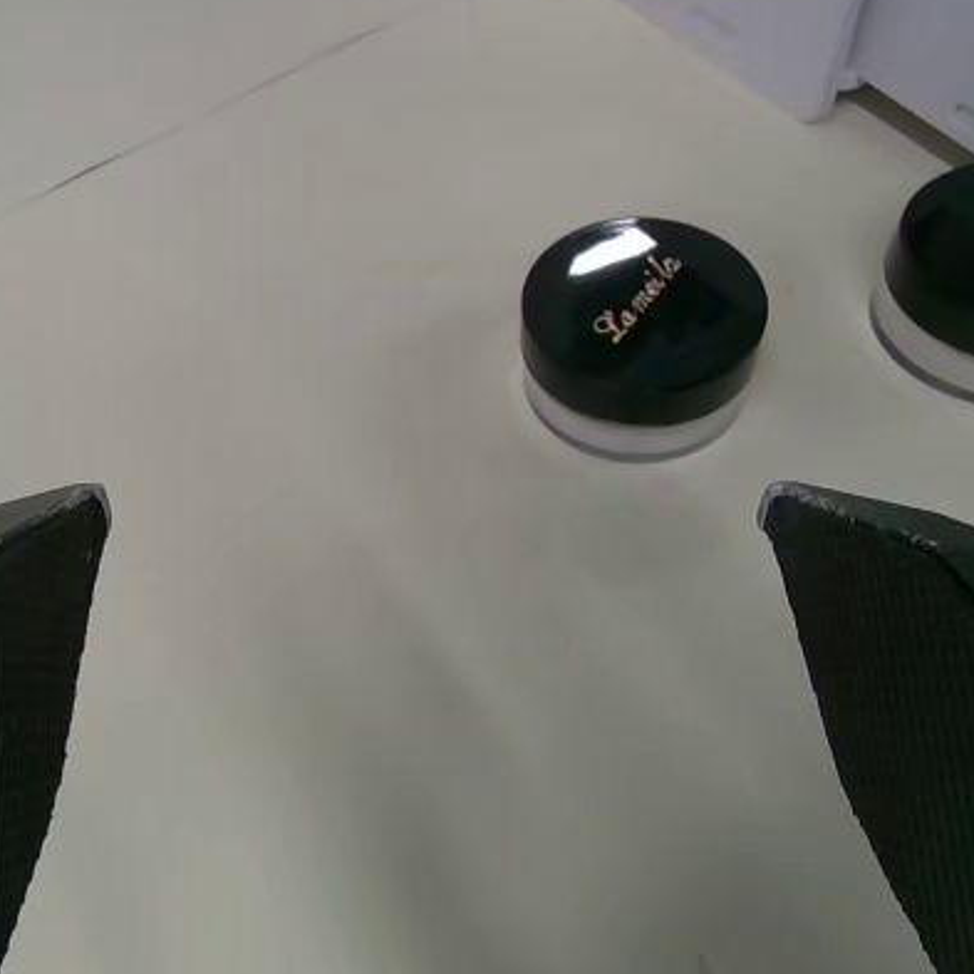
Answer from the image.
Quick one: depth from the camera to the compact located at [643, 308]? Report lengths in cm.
Close to 21.3 cm.
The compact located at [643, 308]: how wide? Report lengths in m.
Just about 0.050 m.
